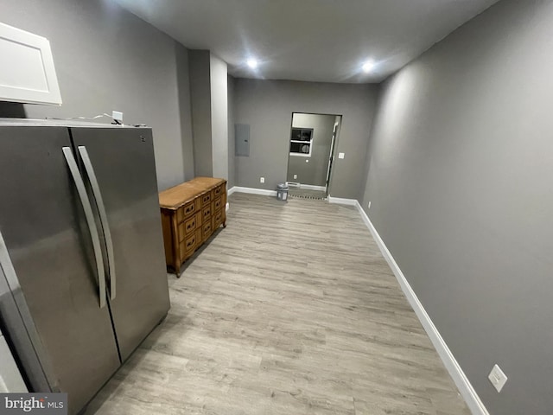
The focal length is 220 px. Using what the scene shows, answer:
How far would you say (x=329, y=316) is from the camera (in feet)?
6.90

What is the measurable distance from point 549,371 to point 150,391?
2.16 metres

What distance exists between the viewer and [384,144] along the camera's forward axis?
3818mm

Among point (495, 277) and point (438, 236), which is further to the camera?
point (438, 236)

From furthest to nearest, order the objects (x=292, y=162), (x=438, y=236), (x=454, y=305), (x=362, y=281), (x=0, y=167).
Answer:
(x=292, y=162) → (x=362, y=281) → (x=438, y=236) → (x=454, y=305) → (x=0, y=167)

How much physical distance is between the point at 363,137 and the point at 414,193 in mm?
2792

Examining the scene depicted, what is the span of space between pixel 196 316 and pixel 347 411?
4.45 feet

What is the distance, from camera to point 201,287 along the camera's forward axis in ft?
7.74

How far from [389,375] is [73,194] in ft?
7.45

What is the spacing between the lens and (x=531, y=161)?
1.25 meters

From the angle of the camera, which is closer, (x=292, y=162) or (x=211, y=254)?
(x=211, y=254)

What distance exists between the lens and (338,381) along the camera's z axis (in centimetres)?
155

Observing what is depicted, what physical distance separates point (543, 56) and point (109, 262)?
2.72 meters

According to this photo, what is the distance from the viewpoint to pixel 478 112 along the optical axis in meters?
1.71

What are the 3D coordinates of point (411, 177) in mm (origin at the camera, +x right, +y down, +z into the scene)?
(1648, -363, 2699)

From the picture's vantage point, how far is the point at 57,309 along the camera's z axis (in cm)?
105

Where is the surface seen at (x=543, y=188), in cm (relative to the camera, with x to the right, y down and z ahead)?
(142, -10, 118)

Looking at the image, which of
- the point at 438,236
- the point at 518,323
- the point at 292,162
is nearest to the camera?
the point at 518,323

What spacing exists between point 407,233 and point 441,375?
56.1 inches

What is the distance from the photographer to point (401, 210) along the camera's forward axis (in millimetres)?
2889

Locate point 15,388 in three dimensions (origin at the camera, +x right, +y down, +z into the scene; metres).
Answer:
(-1.19, 0.83, 1.01)

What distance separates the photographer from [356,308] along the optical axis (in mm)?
2230
